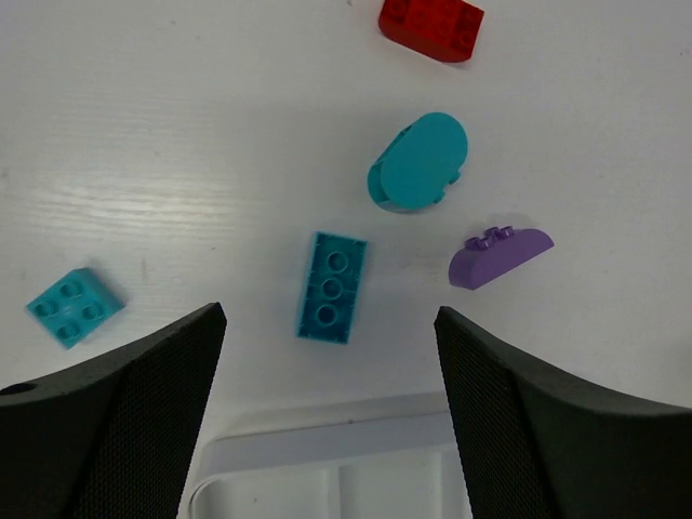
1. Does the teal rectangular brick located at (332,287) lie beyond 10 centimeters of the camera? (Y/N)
Y
